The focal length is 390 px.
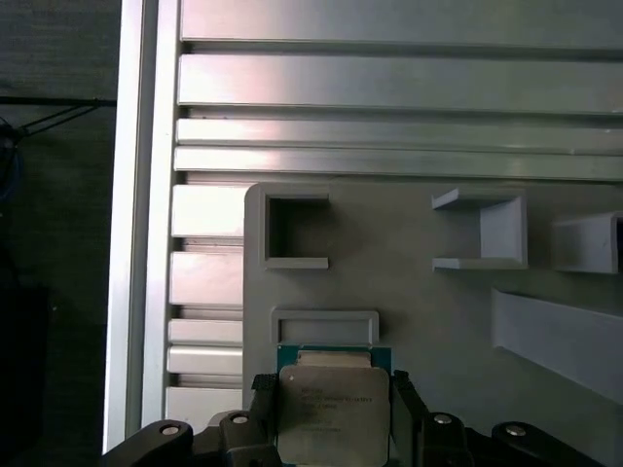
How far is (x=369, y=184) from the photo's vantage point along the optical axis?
0.728 ft

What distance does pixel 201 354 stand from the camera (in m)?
0.23

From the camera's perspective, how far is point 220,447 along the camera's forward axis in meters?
0.10

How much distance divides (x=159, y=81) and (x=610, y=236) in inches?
10.10

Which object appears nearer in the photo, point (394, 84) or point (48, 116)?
point (394, 84)

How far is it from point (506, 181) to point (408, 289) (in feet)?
0.29

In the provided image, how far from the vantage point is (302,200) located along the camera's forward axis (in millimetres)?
195

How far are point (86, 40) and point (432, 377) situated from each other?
4.360ft

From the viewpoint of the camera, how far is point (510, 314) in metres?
0.20

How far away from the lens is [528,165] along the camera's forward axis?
0.23m

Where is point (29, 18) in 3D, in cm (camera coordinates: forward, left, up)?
(112.6, 82.3, 64.4)

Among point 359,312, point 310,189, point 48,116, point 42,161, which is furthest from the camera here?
point 42,161

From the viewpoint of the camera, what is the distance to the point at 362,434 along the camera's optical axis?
0.478 ft

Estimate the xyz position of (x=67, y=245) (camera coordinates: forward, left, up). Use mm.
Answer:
(1073, 678, -23)

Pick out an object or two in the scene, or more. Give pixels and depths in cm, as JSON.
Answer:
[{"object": "cpu", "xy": [333, 419], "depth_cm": 14.7}]

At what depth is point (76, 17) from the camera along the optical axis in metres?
1.12

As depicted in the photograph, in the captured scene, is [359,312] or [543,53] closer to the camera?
[359,312]

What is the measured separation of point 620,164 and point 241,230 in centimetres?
22.7
